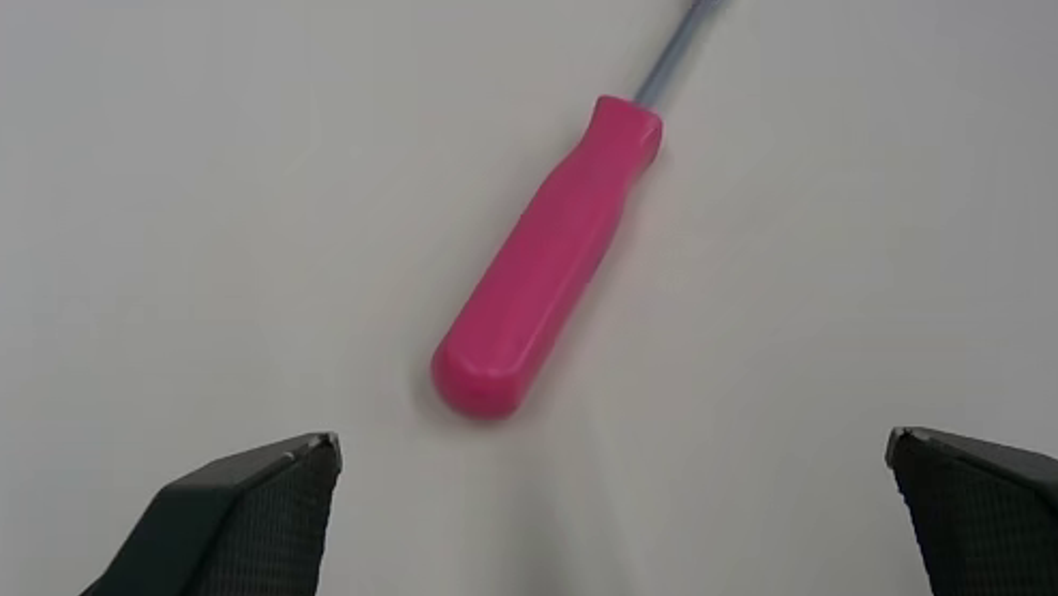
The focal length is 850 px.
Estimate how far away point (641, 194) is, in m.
0.209
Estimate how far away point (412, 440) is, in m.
0.183
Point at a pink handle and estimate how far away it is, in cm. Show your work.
Pixel: (495, 348)
Opposite edges: (510, 235), (588, 280)
Size in the image = √((588 − 510)² + (280 − 235)²) = 90 px
True size ≈ 2.0 cm
Depth = focal length × true size ÷ size in the image = 850 × 2.0 ÷ 90 = 18.9 cm
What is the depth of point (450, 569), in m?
0.171
